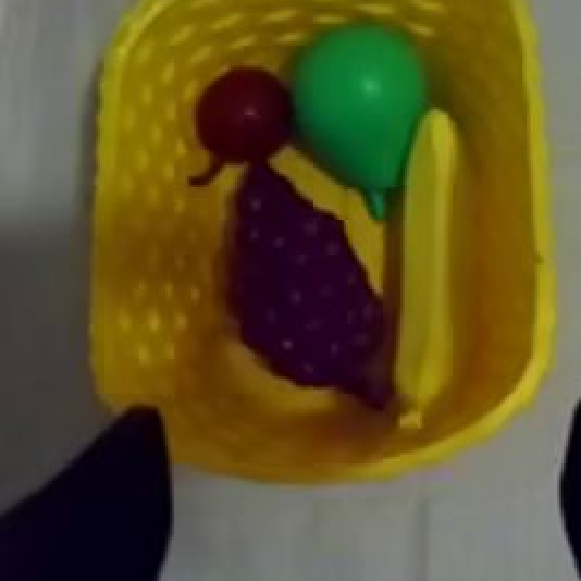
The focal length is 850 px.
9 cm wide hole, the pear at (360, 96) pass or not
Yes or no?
Yes
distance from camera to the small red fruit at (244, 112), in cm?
Roughly 42.6 cm
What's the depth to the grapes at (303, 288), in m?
Roughly 0.390 m
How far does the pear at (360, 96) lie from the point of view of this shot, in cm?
Roughly 40.2 cm
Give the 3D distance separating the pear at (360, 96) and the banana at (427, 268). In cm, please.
Roughly 8.8 cm
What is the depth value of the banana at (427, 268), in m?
Roughly 0.378 m
